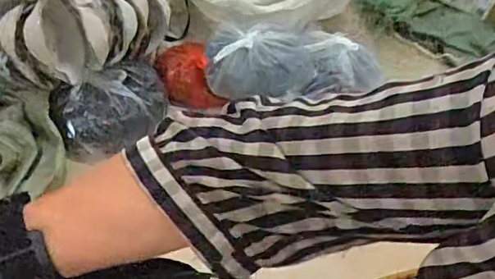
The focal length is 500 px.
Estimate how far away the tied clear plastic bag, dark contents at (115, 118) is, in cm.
109.5
